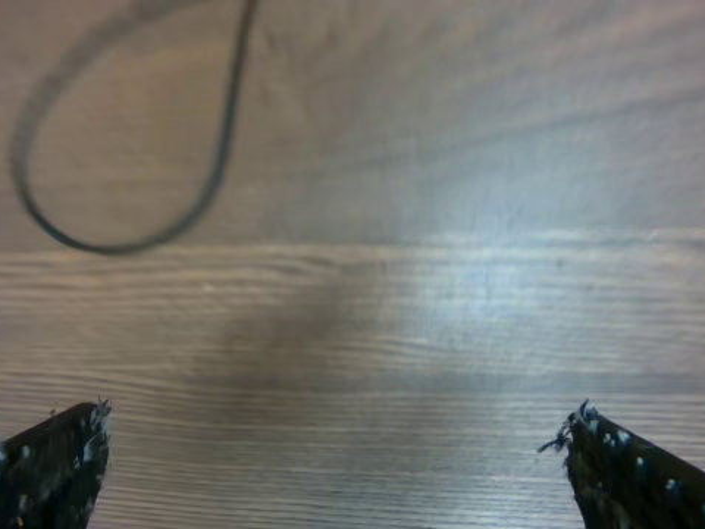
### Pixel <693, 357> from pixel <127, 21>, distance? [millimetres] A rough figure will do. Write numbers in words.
three hundred sixty-four millimetres

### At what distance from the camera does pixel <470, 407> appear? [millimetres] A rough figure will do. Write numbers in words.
two hundred forty-four millimetres

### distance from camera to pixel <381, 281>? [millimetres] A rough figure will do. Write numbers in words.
two hundred fifty-five millimetres

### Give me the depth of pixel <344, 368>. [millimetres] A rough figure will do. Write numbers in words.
two hundred fifty-three millimetres

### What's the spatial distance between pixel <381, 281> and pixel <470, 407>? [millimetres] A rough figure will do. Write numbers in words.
seventy-nine millimetres

